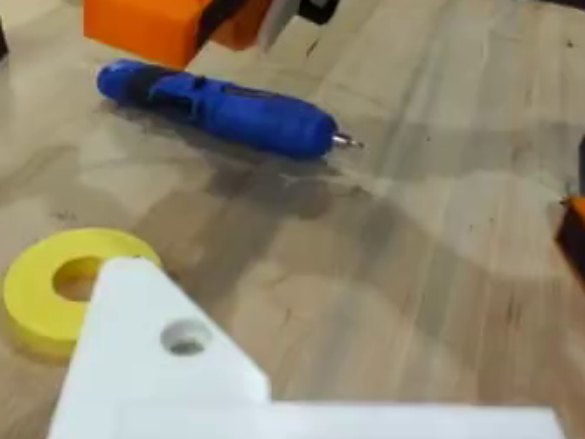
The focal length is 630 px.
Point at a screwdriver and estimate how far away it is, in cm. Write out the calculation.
Position in the image: (274, 122)
Opposite edges: (97, 76), (362, 146)
Size in the image = √((362 − 97)² + (146 − 76)²) = 274 px
Actual size ≈ 22.9 cm
Distance = focal length × actual size / size in the image = 630 × 22.9 / 274 = 52.7 cm
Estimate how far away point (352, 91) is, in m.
0.61
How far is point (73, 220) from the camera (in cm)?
42.4
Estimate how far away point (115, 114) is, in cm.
53.9
